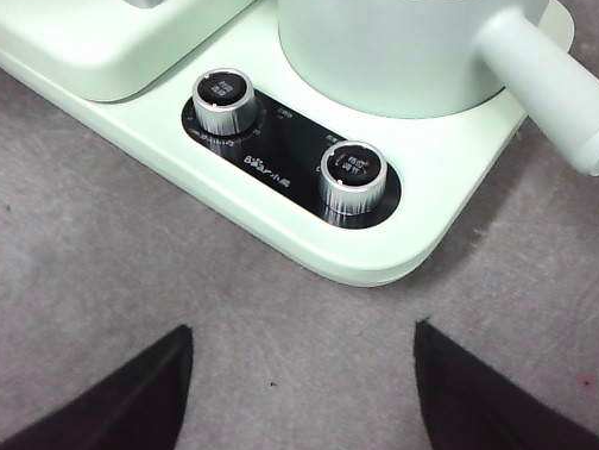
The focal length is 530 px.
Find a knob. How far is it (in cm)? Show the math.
Pixel: (224, 92)
Edges: (217, 69), (231, 134)
Span in the image = √((231 - 217)² + (134 - 69)²) = 66 px
True span ≈ 3.7 cm
Distance from the camera = focal length · true span / span in the image = 530 · 3.7 / 66 = 29.7 cm
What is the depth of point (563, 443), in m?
0.074
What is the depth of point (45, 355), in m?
0.287
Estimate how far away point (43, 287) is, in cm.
30.9
